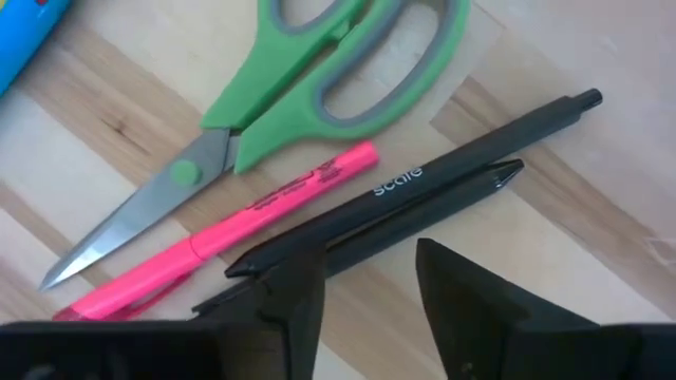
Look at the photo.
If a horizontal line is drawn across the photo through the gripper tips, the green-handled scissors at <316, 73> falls above it.
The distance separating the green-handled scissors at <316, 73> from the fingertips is 2.5 inches.
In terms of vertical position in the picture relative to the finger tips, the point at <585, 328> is further down.
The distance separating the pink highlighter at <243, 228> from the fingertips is 1.9 inches.
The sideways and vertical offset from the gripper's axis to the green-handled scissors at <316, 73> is 0.7 inches left and 2.1 inches up.
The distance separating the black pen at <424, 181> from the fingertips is 1.2 inches.
